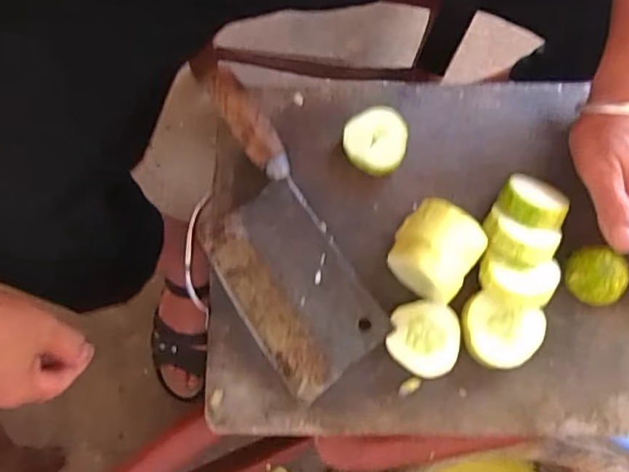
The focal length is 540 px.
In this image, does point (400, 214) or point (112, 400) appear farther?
point (112, 400)

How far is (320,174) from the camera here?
440 millimetres

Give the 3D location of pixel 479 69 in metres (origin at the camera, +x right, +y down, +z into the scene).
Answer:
(0.268, -0.272, 0.891)

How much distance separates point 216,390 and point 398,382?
0.445ft

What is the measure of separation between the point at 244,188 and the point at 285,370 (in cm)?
14.8

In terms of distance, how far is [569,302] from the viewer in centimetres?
40.8

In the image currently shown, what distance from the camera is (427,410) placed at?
1.293ft

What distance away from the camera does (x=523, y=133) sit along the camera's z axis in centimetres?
44.8

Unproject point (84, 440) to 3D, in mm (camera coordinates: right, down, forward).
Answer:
(-323, 287, 751)

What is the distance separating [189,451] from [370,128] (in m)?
0.289

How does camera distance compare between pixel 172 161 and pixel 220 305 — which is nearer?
pixel 220 305

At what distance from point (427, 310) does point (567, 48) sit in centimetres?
36.9

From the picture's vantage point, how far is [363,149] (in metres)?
0.430

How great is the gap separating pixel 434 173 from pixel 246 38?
1.770 feet

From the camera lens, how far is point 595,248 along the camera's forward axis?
15.58 inches

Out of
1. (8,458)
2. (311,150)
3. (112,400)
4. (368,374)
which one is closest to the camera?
(368,374)

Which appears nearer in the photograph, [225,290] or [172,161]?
[225,290]

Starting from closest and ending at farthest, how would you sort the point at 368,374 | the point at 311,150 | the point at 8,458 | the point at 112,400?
1. the point at 368,374
2. the point at 311,150
3. the point at 8,458
4. the point at 112,400

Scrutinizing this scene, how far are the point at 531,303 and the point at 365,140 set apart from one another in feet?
0.567

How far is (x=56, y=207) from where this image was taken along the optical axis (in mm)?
444

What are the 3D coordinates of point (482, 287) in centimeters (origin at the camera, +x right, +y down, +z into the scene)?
(12.0, 3.7, 39.1)

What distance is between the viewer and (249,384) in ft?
1.326

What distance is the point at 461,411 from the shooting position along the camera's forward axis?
1.290 feet
